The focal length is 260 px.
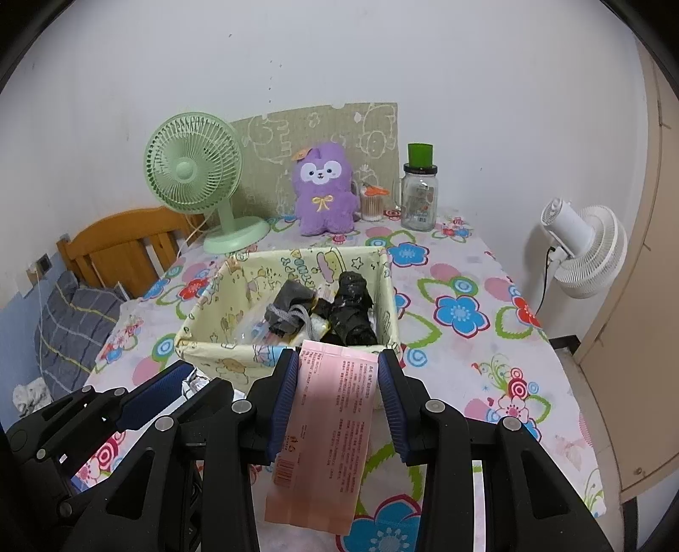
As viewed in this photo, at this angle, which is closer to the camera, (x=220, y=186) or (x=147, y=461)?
(x=147, y=461)

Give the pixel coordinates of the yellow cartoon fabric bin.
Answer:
(204, 340)

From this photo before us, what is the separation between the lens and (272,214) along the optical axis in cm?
68.6

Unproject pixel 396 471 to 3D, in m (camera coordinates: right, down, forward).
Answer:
(0.052, 0.159, 0.187)

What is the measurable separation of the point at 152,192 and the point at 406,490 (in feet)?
2.091

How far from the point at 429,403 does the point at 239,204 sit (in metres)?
0.722

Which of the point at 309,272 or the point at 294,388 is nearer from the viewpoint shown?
the point at 294,388

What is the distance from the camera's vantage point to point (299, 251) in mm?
306

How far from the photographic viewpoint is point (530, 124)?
45.3 cm

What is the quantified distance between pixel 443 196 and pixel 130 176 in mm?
959

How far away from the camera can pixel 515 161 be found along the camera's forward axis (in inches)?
20.83

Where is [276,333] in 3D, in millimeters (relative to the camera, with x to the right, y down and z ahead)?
(-62, 43, 261)

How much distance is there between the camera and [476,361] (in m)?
0.267

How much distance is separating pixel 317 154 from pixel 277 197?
17.0 cm

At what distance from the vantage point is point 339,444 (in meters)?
0.099

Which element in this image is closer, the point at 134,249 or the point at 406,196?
the point at 406,196

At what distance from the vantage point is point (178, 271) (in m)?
0.505

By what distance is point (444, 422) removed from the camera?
68mm

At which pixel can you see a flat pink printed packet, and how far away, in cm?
(328, 428), 10.3 cm
